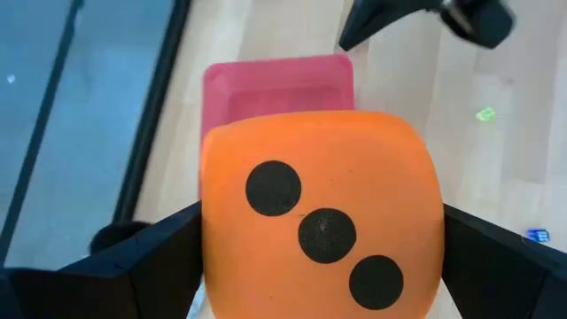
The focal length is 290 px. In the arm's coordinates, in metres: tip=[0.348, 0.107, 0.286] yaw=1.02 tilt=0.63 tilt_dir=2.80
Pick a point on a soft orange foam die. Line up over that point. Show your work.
Soft orange foam die: pixel (321, 238)
Where the gripper would land: (312, 212)
Error right in the picture ≈ 0.004 m
Error up in the picture ≈ -0.010 m
Picture right, in the arm's axes = (cos(yaw), sin(yaw)) = (cos(1.02), sin(1.02)) = (0.523, 0.852)
Picture up, in the arm's axes = (-sin(yaw), cos(yaw)) = (-0.852, 0.523)
Move = error right * picture right + error up * picture up = 0.004 * (0.523, 0.852) + (-0.010) * (-0.852, 0.523) = (0.011, -0.002) m
Goal = tip + move = (0.348, 0.107) + (0.011, -0.002) = (0.359, 0.105) m
Distance to move = sqrt(0.011^2 + (-0.002)^2) = 0.011 m
Lined up already (within 0.02 m)? 0.011 < 0.02, so yes
